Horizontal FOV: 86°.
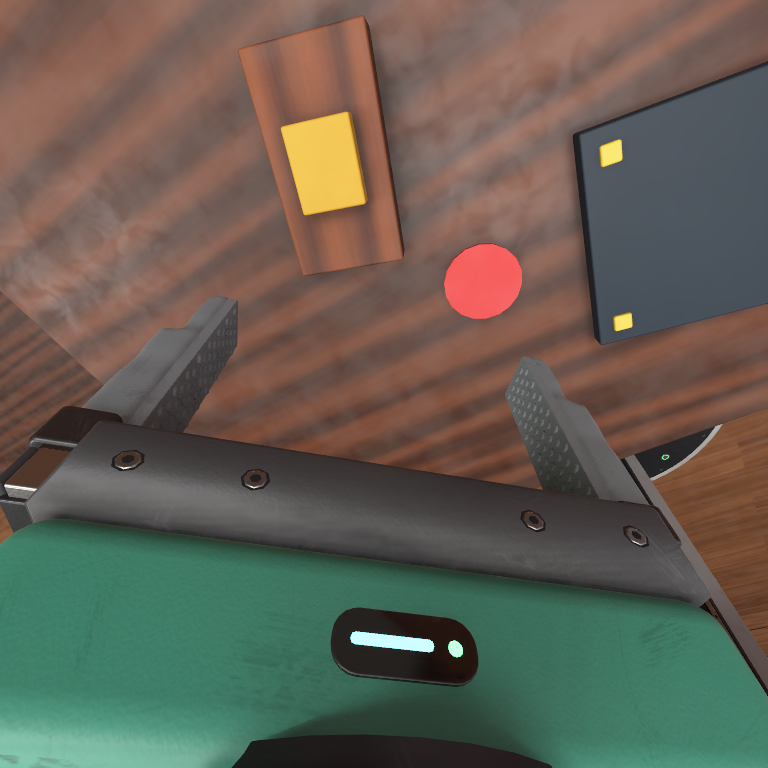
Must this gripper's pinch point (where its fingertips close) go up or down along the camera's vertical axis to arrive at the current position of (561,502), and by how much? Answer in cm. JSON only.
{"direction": "down", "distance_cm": 3.7}

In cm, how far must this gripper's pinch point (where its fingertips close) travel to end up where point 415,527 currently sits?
10.2

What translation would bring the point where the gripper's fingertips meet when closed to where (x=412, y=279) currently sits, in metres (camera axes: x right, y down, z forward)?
(0.028, -0.084, 0.221)

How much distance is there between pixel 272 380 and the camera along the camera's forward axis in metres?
0.457

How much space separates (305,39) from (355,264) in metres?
0.152

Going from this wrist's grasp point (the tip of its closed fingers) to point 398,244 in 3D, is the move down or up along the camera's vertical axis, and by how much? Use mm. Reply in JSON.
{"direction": "up", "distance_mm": 102}

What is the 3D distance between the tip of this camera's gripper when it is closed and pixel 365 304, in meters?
0.247

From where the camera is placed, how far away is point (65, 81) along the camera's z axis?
1.068ft

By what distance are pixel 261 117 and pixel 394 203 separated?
113 millimetres

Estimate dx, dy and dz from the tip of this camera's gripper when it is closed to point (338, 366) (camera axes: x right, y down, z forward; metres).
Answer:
(-0.047, -0.005, 0.277)

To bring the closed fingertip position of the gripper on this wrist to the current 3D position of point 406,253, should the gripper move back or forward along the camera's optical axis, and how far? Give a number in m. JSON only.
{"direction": "forward", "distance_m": 0.209}

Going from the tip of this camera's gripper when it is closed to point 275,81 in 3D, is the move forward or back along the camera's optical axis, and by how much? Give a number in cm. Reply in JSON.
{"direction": "forward", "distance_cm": 12.5}

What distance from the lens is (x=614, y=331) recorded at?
377mm

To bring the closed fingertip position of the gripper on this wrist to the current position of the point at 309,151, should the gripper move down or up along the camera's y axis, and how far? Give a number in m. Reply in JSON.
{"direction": "up", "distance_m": 0.153}

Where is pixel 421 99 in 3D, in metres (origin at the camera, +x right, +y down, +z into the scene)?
(0.028, -0.215, 0.313)

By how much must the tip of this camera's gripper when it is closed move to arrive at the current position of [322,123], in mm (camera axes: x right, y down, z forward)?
(-41, -167, 123)

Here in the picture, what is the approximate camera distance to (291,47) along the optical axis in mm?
279

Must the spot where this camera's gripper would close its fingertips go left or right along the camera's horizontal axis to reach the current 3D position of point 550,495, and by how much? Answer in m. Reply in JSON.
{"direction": "right", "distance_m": 0.035}

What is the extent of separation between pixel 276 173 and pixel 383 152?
0.277 ft

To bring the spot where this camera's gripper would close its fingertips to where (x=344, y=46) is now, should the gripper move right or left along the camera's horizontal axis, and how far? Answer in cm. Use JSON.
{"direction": "left", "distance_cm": 2.5}
